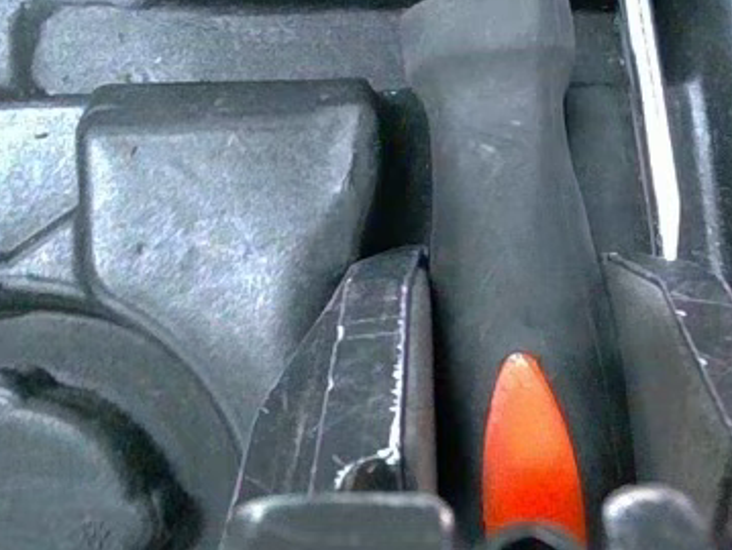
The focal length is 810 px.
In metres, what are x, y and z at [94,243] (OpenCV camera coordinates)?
(-0.028, -0.003, 0.087)

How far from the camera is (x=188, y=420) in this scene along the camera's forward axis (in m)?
0.093

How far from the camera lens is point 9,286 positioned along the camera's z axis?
0.301 ft

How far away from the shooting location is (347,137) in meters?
0.095

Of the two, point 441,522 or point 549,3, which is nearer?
point 441,522

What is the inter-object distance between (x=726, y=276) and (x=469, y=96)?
0.046m

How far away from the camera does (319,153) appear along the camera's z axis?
94 mm

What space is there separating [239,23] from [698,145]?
0.065 m

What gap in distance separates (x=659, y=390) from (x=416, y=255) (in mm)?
30

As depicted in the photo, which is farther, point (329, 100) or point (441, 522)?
point (329, 100)

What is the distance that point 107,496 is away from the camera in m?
0.082

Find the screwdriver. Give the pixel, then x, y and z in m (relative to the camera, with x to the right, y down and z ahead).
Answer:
(504, 322), at (0.015, 0.005, 0.084)

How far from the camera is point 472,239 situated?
86mm

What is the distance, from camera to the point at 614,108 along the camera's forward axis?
0.371 ft

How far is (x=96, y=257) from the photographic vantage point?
0.087 meters

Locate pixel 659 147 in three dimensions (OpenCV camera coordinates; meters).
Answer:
(0.040, -0.017, 0.105)

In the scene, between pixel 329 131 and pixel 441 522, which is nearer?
pixel 441 522
